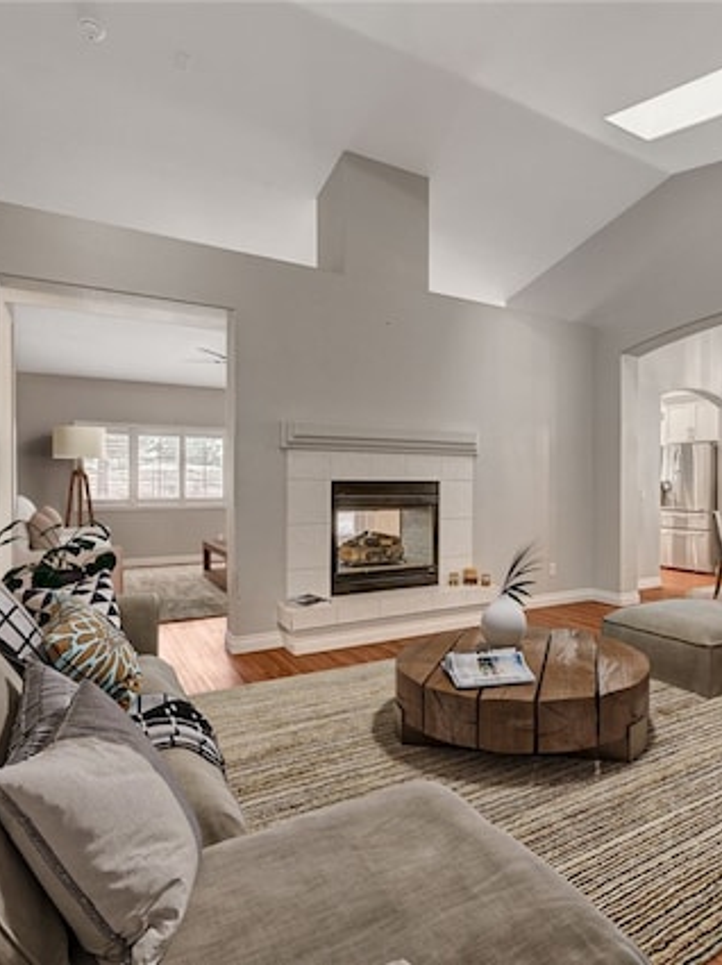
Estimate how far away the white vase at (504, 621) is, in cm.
291.0
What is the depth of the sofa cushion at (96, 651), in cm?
182.7
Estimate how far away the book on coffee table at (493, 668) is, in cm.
266.6
